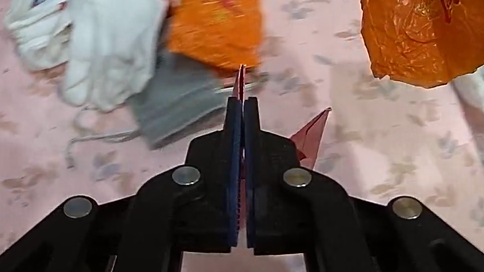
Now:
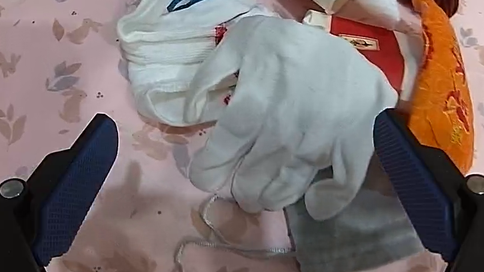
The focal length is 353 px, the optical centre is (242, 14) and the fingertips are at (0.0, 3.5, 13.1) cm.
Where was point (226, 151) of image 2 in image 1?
[78, 73]
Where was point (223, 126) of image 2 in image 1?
[73, 58]
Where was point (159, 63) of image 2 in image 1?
[34, 37]
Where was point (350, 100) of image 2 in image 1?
[135, 13]
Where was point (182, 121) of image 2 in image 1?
[51, 62]
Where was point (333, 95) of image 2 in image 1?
[125, 14]
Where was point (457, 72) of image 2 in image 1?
out of view
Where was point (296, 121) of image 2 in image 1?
[108, 37]
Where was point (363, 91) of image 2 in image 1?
[142, 5]
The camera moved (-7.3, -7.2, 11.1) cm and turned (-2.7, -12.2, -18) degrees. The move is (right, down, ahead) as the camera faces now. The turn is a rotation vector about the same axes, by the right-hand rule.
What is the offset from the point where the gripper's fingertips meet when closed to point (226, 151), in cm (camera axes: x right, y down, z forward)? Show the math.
In image 1: (78, 73)
Lens distortion: significant, but it mostly cancels in the depth
Corrected for the turn = (78, 73) rotated by (2.7, 12.2, 18) degrees = (155, 14)
Shift in y = 14 - 151 = -137 px
Pixels from centre = 14 - 14 = 0 px
Depth = (focal length * move down - pixels from centre * move ahead) / shift = (353 * (-7.2) - 0 * 11.1) / (-137) = (-2541.6 - 0) / (-137) = -2541.6 / (-137) = 18.6 cm
Right of the camera: about -0.9 cm
Down from the camera: about 7.6 cm
Offset = (right, down, depth) - fingertips = (-0.9, 7.6, 18.6) - (0.0, 3.5, 13.1) = (-0.9, 4.1, 5.5) cm
Between the fingers? no
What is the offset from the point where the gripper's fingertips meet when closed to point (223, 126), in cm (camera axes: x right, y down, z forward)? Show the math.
In image 1: (73, 58)
Lens distortion: significant, but it mostly cancels in the depth
Corrected for the turn = (73, 58) rotated by (2.7, 12.2, 18) degrees = (155, 0)
Shift in y = 0 - 126 = -126 px
Pixels from centre = 0 - 14 = -14 px
Depth = (focal length * move down - pixels from centre * move ahead) / shift = (353 * (-7.2) - (-14) * 11.1) / (-126) = (-2541.6 - (-155.4)) / (-126) = -2386.2 / (-126) = 18.9 cm
Right of the camera: about -1.1 cm
Down from the camera: about 6.2 cm
Offset = (right, down, depth) - fingertips = (-1.1, 6.2, 18.9) - (0.0, 3.5, 13.1) = (-1.1, 2.7, 5.8) cm
Between the fingers? no
